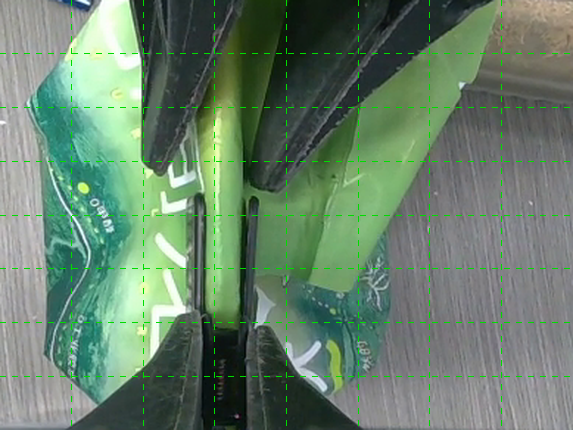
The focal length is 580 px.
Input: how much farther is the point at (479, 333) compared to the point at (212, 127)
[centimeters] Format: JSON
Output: {"value_cm": 18.9}
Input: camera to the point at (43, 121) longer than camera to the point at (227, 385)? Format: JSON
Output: {"value": true}
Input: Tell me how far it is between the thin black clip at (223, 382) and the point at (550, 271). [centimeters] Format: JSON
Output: {"value_cm": 27.7}
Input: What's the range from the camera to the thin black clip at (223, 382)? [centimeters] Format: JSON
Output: {"value_cm": 14.0}
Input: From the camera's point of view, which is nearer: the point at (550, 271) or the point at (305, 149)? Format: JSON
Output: {"value": "point at (305, 149)"}
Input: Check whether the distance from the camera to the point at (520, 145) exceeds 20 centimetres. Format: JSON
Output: {"value": true}
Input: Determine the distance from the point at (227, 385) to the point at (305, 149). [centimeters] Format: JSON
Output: {"value_cm": 6.7}
